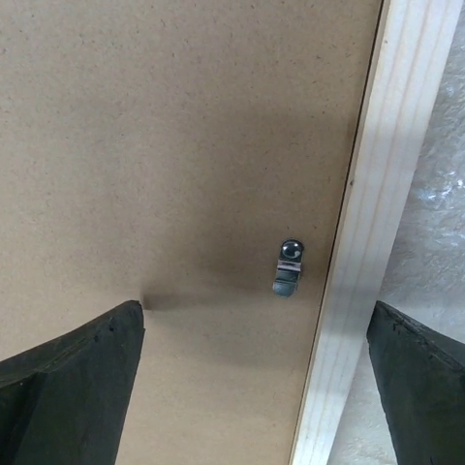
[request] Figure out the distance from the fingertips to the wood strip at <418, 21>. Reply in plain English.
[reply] About 10 centimeters from the wood strip at <418, 21>.
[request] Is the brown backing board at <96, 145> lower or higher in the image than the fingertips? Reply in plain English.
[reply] In the image, the brown backing board at <96, 145> appears higher than the fingertips.
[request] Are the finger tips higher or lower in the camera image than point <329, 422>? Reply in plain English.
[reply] In the camera image, the finger tips appear higher than point <329, 422>.
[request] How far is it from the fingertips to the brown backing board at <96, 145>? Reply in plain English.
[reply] I estimate 7 centimeters.
